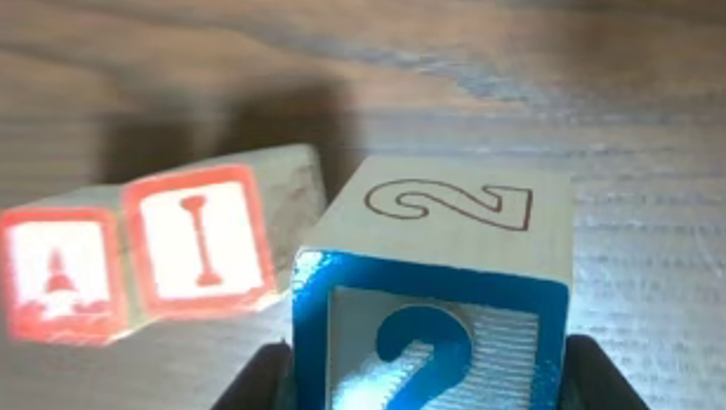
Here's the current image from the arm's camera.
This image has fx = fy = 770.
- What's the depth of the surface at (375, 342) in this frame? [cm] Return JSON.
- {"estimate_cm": 8}
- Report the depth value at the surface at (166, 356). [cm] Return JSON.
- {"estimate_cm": 21}
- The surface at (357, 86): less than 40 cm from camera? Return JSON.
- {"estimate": true}
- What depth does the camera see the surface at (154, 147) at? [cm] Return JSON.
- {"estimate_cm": 20}
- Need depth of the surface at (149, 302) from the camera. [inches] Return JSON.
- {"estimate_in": 7}
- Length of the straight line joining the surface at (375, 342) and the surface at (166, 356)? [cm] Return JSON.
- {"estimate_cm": 14}
